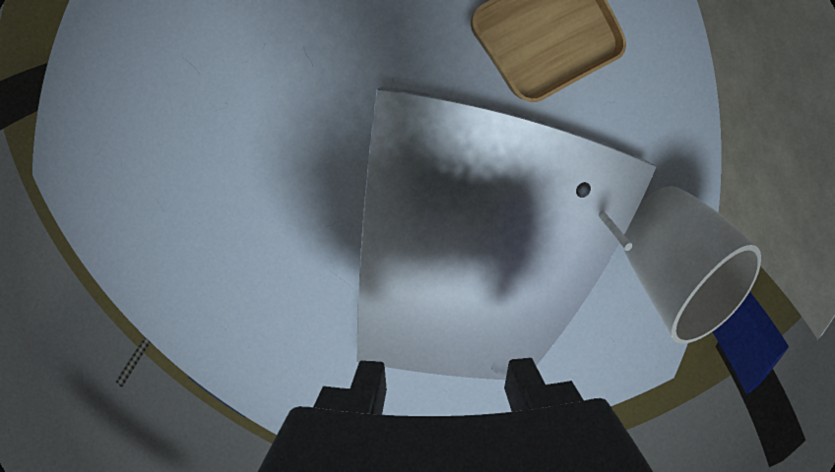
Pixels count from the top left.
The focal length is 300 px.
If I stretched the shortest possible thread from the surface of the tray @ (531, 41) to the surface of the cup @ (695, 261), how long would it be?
9.0 centimetres
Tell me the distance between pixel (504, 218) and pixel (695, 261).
10.8 centimetres
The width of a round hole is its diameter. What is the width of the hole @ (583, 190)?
0.9 centimetres
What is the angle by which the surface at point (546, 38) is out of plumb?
90 degrees
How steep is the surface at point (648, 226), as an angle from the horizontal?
85 degrees
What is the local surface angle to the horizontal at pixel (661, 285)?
89 degrees
